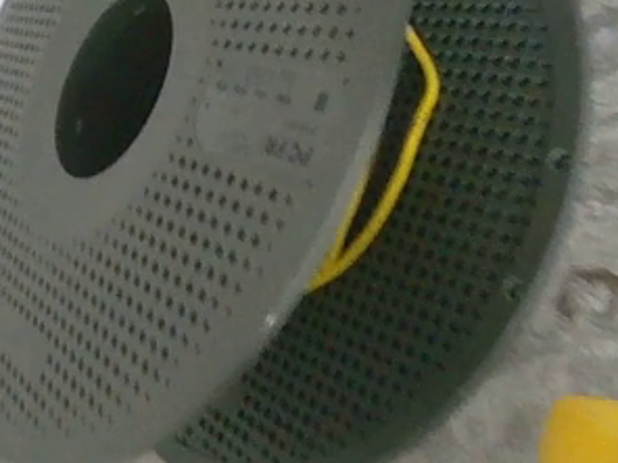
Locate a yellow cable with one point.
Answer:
[401,157]

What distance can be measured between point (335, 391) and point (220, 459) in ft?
0.142

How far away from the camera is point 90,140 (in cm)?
23.1

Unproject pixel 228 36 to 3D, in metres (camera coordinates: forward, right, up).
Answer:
(0.175, -0.017, 0.043)

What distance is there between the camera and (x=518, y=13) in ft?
0.681

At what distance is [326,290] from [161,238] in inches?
2.62

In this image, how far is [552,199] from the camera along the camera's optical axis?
18.7 centimetres

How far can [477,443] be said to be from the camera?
18.9 cm

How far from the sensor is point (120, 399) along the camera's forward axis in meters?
0.170

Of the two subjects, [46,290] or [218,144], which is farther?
[46,290]

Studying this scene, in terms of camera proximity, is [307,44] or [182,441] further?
[182,441]

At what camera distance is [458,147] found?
0.208 metres

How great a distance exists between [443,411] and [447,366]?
1.0 centimetres

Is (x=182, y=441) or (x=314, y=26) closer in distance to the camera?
(x=314, y=26)

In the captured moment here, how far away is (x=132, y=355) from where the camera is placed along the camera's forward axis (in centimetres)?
17.0

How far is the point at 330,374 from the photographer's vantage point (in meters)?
0.218

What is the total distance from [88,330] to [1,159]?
0.090 m

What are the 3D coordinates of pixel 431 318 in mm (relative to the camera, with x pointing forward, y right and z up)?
(201, 28, -20)
